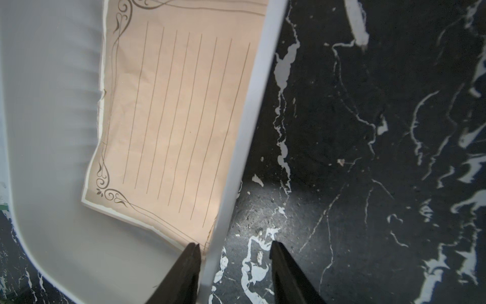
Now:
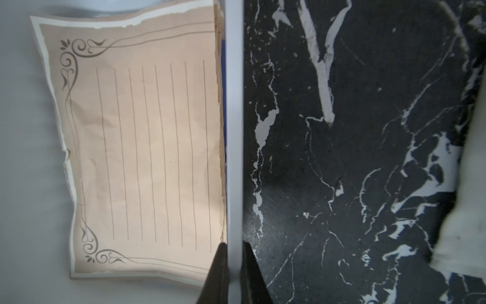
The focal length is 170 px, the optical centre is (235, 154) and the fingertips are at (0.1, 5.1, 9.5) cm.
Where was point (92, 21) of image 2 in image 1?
out of view
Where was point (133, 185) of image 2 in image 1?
[151, 141]
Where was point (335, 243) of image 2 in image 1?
[381, 194]
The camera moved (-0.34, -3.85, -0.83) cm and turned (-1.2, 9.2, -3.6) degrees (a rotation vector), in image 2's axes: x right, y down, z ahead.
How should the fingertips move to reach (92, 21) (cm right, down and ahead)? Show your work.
Same point in image 1: out of view, so can't triangulate
Depth ≈ 11.2 cm
Right of the camera ≈ -9.5 cm
Down from the camera ≈ -8.1 cm
From the fingertips = (right, down, depth) - fingertips = (-9.5, -8.1, 11.2) - (0.1, 5.1, 9.5) = (-9.6, -13.2, 1.7) cm
Would closing now pinch that exact spot? no
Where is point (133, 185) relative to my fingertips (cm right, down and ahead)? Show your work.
Same point in image 1: (151, 141)
Lens distortion: small
Corrected for the turn = (151, 141) rotated by (1.2, -9.2, 3.6) degrees = (115, 129)
Disparity in y = 129 - 185 = -56 px
Pixels from centre = 129 - 154 = -25 px
Depth = (focal length * move down - pixels from centre * move ahead) / disparity = (170 * (-3.85) - (-25) * (-0.83)) / (-56) = (-654.5 - 20.75) / (-56) = -675.25 / (-56) = 12.1 cm
Right of the camera = (x - centre x) * depth / focal length = (133 - 235) * 12.1 / 170 = -7.3 cm
Down from the camera = (y - centre y) * depth / focal length = (185 - 154) * 12.1 / 170 = 2.2 cm
From the fingertips = (right, down, depth) - fingertips = (-7.3, 2.2, 12.1) - (0.1, 5.1, 9.5) = (-7.4, -2.9, 2.6) cm
Would closing now pinch that exact spot? no
